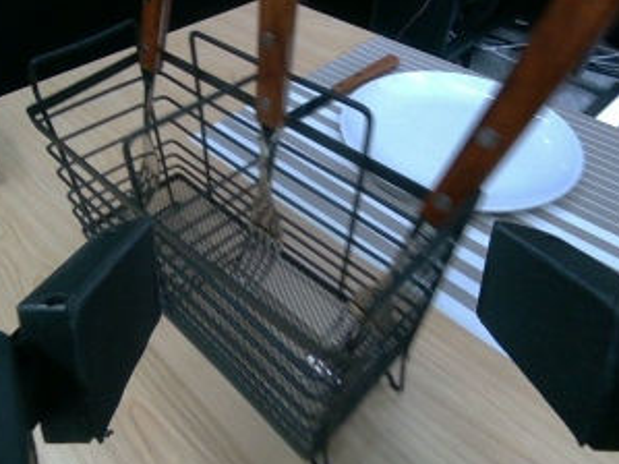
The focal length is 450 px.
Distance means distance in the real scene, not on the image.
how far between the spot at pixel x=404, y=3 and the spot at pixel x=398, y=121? 133.6 centimetres
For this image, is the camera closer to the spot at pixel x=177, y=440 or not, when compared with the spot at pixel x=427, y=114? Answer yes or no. Yes
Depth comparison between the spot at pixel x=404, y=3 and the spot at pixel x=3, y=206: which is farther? The spot at pixel x=404, y=3
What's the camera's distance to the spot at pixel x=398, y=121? 42.9 centimetres
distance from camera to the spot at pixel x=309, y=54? 52.3 centimetres
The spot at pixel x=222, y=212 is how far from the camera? 33.6 centimetres
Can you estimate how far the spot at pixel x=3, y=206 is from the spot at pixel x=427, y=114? 37.9 centimetres
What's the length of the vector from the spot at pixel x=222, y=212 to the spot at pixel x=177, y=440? 16.2 centimetres
